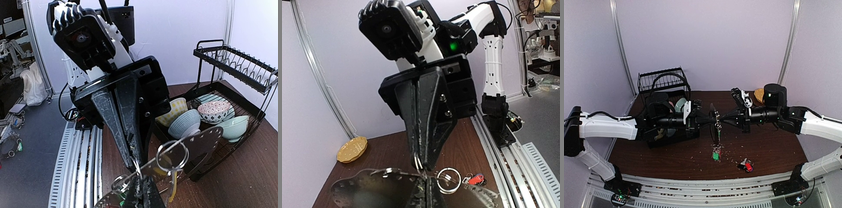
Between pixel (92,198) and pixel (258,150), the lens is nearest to pixel (92,198).
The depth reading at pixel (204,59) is 411 millimeters.
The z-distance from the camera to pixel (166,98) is 170 millimeters.
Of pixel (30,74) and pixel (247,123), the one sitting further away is pixel (30,74).
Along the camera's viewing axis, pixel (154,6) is 569 millimeters out.
